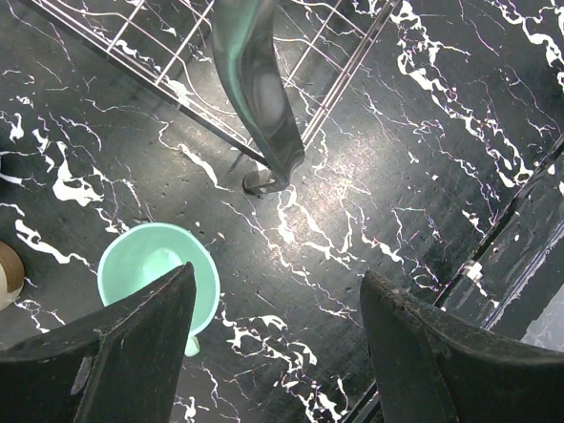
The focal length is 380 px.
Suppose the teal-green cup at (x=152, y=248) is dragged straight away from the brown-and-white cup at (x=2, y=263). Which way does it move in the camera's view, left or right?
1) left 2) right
2
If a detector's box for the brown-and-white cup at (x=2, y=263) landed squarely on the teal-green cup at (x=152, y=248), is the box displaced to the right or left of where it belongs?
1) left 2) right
2
